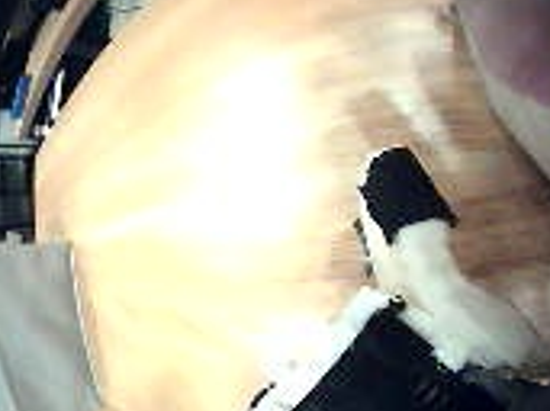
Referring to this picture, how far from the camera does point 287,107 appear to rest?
0.456 ft

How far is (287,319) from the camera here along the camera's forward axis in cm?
13.2

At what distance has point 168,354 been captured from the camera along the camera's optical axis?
7.13 inches

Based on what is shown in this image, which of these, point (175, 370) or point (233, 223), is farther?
point (175, 370)

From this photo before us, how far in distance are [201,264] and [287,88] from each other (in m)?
0.130

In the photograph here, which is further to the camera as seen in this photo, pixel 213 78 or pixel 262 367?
pixel 213 78

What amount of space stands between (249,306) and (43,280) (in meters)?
0.347

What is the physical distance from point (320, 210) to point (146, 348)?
0.223 meters

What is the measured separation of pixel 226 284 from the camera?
0.504ft

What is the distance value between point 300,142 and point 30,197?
294.9 cm

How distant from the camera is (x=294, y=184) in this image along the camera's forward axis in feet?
0.444

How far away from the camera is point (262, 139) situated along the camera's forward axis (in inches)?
5.74

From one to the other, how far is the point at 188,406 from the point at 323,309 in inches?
6.83

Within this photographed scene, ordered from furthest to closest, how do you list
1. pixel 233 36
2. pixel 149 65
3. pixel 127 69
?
pixel 127 69
pixel 149 65
pixel 233 36

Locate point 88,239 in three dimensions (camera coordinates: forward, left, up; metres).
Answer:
(0.269, 0.254, -0.038)

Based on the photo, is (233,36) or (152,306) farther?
(152,306)

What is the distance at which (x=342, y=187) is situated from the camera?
123 mm

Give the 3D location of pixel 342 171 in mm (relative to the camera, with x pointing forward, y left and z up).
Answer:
(124, -34, 17)

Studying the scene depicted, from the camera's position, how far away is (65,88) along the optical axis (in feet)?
5.094

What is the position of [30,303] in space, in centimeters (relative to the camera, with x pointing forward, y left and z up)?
(22.0, 35.2, -13.0)

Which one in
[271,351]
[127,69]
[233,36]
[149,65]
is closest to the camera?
[271,351]

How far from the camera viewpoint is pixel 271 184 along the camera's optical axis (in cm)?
14.2

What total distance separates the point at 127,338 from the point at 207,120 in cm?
25.2
